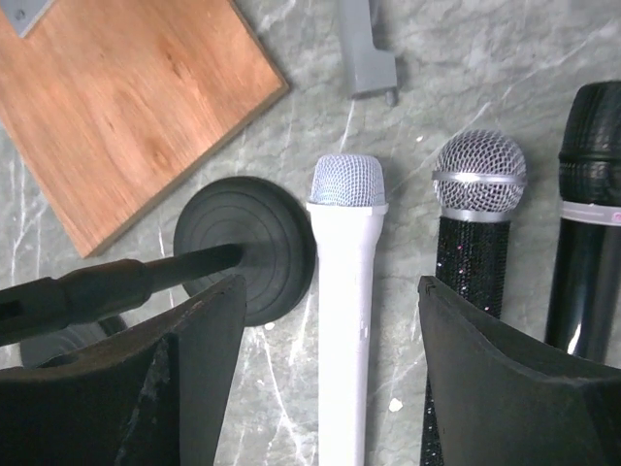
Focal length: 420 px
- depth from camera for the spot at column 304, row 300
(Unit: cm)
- About 30.6 cm
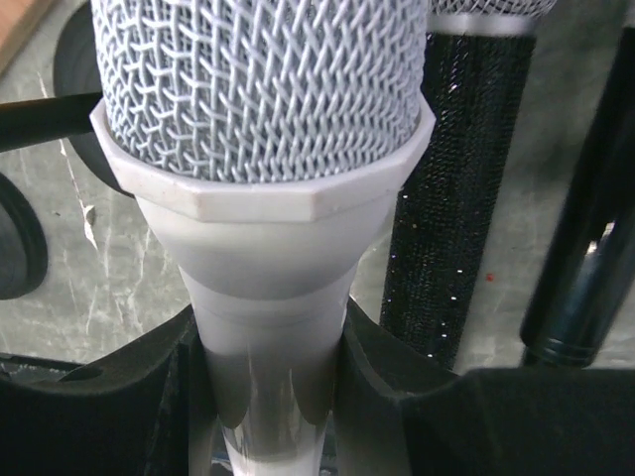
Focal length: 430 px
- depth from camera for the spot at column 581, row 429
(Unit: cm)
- About 3.2 cm
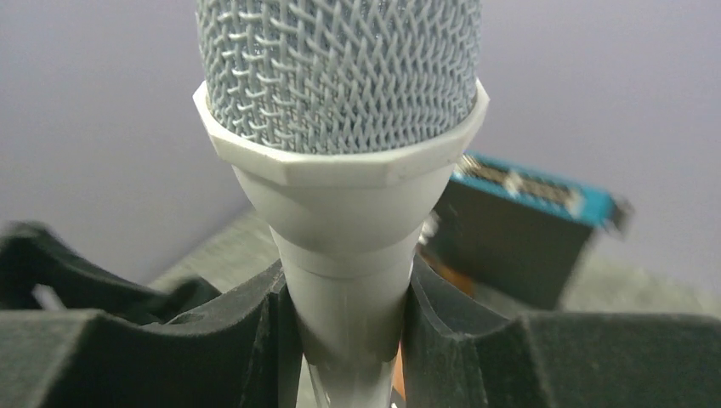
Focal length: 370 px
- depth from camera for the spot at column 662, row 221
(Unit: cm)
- About 58.9 cm
